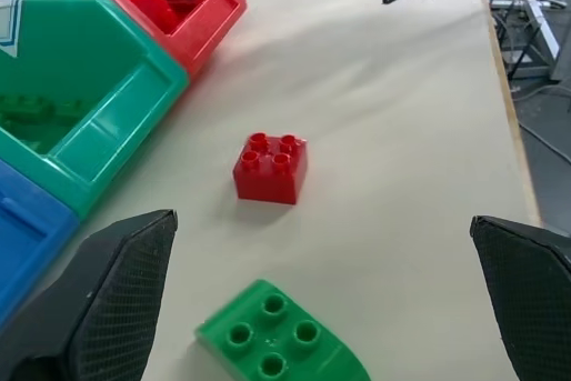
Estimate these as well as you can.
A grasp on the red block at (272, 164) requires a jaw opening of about 3.5 cm.
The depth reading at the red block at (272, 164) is 20.9 cm.
